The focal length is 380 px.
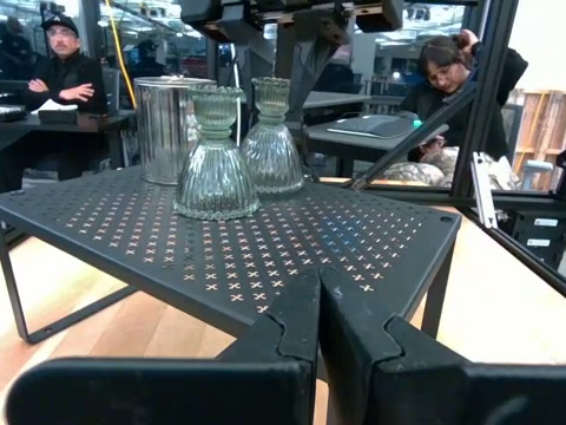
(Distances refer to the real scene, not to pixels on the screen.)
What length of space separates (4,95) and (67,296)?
3693mm

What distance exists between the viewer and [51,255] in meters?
0.506

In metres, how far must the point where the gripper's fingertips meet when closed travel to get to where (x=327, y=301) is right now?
0.023

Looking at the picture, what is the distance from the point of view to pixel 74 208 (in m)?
0.273

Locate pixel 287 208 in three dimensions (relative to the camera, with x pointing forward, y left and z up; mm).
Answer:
(288, -3, 3)

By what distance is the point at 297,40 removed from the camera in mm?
330

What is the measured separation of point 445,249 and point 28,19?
4.087 metres

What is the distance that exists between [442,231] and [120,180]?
10.65 inches

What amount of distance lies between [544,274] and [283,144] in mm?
471

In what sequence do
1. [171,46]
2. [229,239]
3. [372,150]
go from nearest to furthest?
1. [229,239]
2. [372,150]
3. [171,46]

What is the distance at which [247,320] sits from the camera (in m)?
0.164

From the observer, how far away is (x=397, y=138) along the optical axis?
125.0cm

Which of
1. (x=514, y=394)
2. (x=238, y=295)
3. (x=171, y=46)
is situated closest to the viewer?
(x=514, y=394)

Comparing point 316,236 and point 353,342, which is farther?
point 316,236

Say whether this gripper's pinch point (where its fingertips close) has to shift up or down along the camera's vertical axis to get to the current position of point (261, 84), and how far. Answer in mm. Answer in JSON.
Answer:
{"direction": "up", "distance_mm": 128}

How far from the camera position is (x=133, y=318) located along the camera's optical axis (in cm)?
39.3

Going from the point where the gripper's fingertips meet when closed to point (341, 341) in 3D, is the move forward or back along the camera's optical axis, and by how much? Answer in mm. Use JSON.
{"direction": "back", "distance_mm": 32}

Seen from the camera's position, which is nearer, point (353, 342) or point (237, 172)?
point (353, 342)

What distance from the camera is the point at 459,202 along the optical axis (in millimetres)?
812

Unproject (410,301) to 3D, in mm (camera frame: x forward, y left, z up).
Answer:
(170, -57, -40)

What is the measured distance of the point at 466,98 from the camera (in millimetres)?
744

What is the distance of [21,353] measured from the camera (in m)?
0.333

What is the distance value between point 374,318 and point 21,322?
1.226ft

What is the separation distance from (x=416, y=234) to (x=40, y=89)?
10.431ft

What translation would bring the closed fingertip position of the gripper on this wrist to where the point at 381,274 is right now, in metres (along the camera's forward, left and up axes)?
(0.082, -0.040, -0.011)

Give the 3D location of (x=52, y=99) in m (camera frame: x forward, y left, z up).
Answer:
(2.692, 1.645, 0.803)

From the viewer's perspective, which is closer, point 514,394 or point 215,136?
point 514,394
